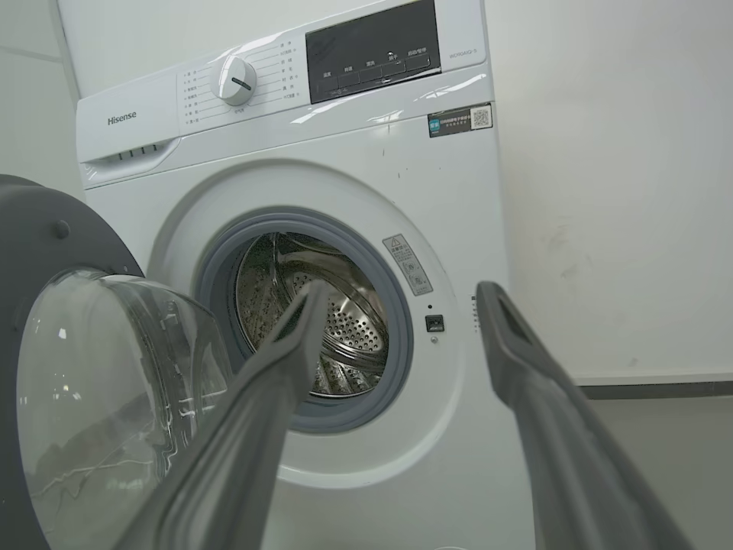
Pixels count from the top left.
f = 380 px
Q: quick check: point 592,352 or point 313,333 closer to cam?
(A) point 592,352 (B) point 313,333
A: B
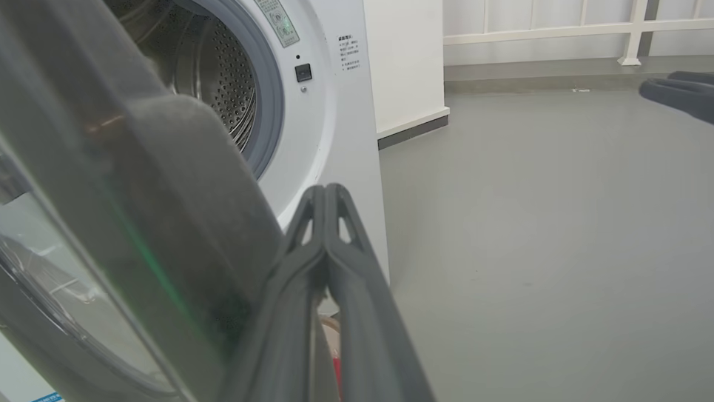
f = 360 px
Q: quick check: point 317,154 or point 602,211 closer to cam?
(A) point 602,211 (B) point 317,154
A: B
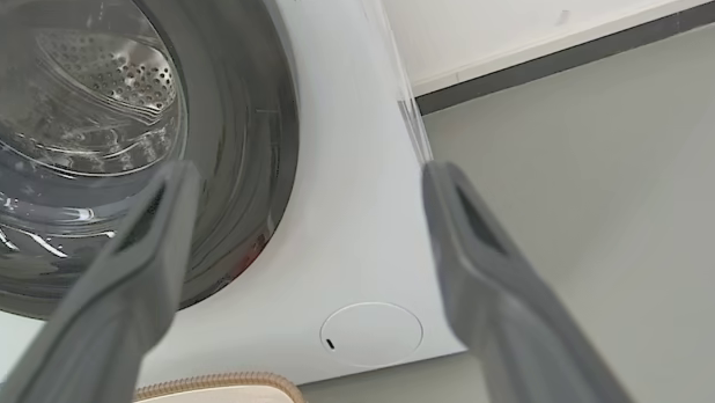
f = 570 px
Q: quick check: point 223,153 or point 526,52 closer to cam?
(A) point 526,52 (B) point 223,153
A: B
